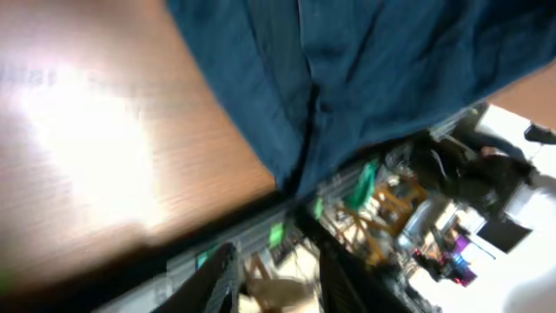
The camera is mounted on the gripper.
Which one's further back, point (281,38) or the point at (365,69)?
point at (365,69)
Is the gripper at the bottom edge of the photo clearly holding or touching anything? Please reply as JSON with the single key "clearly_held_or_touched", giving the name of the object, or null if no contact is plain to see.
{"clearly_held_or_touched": null}
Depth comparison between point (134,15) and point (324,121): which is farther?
point (324,121)
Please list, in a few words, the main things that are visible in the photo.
Dark blue fabric, brown glossy surface, dark gripper fingers, blurred cluttered background
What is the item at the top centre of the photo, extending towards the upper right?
It is a piece of dark blue fabric, possibly a garment.
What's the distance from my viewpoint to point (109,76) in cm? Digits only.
13
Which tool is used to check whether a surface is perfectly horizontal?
A spirit level
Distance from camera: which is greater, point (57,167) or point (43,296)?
point (43,296)
